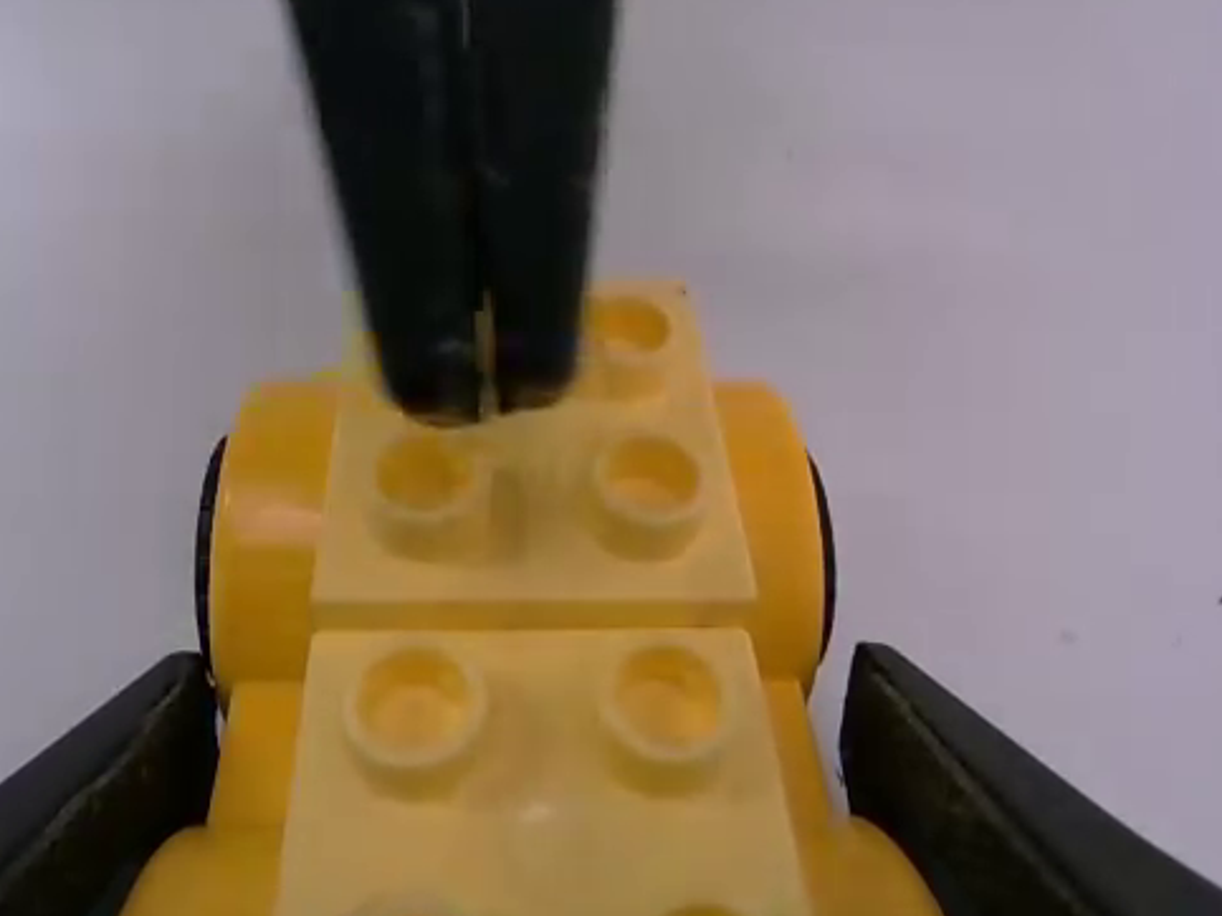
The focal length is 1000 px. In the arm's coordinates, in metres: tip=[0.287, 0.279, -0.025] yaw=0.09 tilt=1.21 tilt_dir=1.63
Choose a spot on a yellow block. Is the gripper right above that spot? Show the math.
Yellow block: pixel (537, 588)
Where the gripper would land: (533, 706)
Error right in the picture ≈ -0.002 m
Error up in the picture ≈ -0.001 m
Picture right, in the arm's axes = (cos(yaw), sin(yaw)) = (cos(0.09), sin(0.09)) = (0.996, 0.090)
Picture up, in the arm's axes = (-sin(yaw), cos(yaw)) = (-0.090, 0.996)
Move = error right × picture right + error up × picture up = -0.002 × (0.996, 0.090) + (-0.001) × (-0.090, 0.996) = (-0.002, -0.001) m
Goal = tip + move = (0.287, 0.279) + (-0.002, -0.001) = (0.285, 0.278) m
Distance to move = √((-0.002)² + (-0.001)²) = 0.002 m
Lined up (within 0.02 m)? 0.002 < 0.02, so yes
